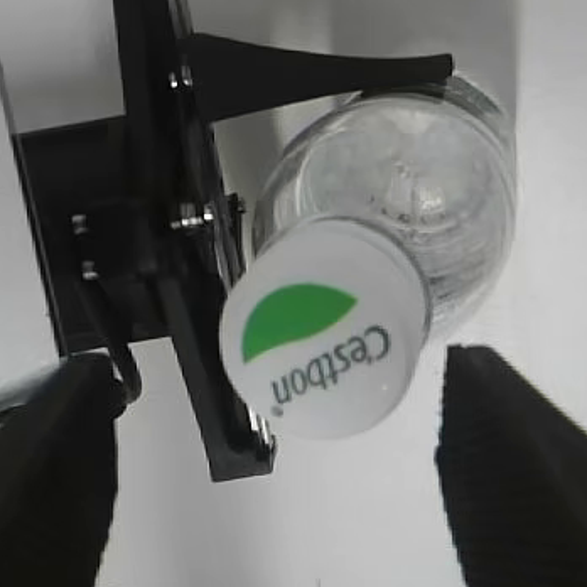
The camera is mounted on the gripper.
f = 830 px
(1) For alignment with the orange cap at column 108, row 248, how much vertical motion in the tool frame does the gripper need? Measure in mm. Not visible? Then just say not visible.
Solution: not visible
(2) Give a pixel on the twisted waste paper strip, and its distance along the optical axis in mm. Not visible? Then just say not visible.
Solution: not visible
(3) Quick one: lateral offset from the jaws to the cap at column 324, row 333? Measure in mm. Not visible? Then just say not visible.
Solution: Taken left-right from the claw, the cap at column 324, row 333 is located 6 mm right.
